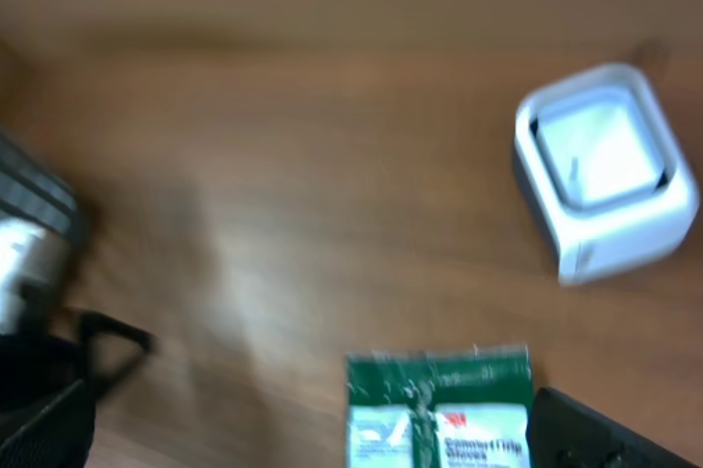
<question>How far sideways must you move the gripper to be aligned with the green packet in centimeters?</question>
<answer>right: 9.3 centimeters</answer>
